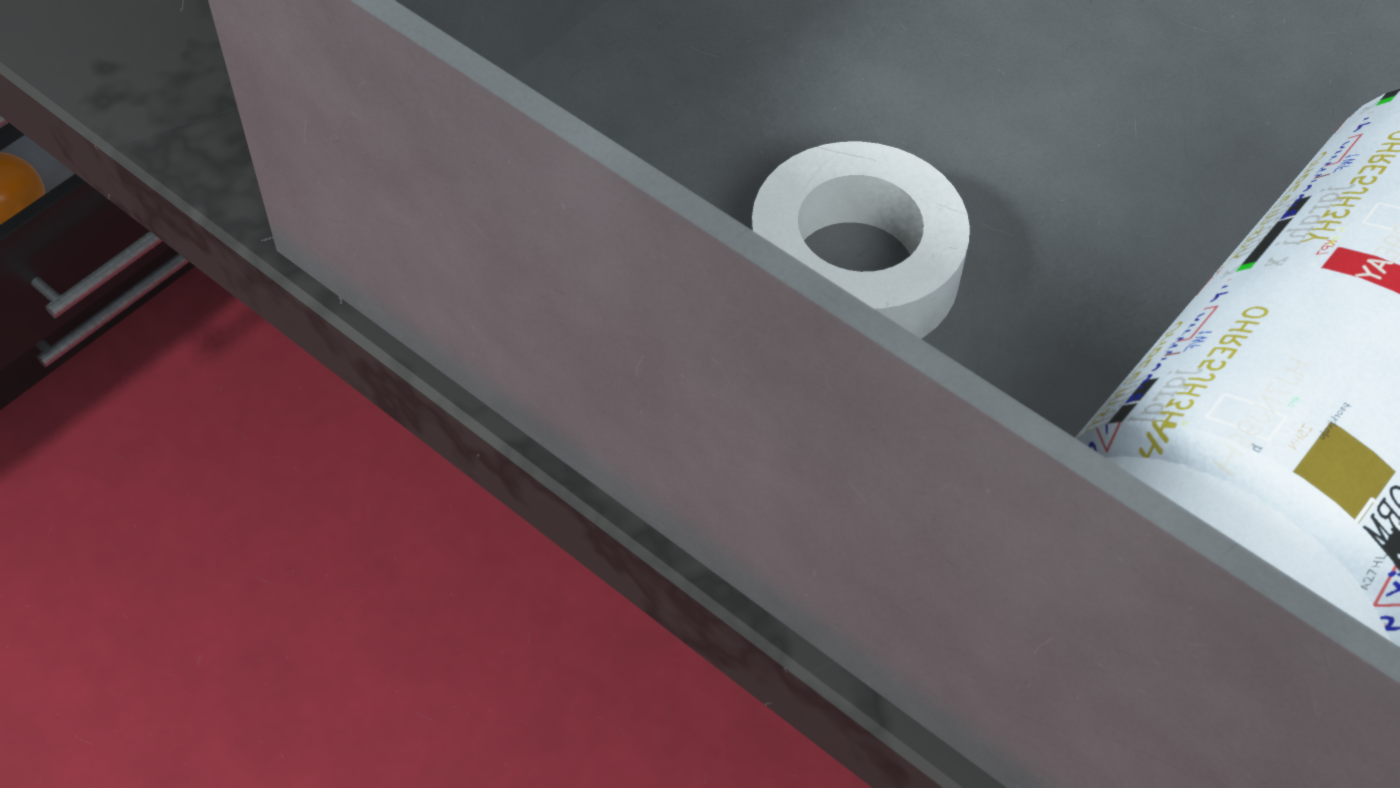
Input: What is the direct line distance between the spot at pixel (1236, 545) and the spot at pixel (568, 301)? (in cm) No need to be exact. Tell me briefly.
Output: About 15 centimetres.
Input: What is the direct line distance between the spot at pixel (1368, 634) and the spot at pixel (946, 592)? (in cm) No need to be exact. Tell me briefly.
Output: About 9 centimetres.
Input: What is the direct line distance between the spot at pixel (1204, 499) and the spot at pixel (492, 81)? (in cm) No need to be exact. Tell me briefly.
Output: About 16 centimetres.
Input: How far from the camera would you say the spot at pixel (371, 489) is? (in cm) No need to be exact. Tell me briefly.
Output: Depth: 141 centimetres.
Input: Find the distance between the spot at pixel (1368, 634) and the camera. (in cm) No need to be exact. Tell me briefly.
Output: About 28 centimetres.
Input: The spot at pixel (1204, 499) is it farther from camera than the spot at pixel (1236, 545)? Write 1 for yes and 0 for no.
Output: 1
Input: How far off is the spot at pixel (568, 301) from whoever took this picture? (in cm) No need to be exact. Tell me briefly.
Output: Close to 38 centimetres.
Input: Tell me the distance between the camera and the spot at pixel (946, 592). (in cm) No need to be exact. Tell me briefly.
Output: Estimated at 35 centimetres.
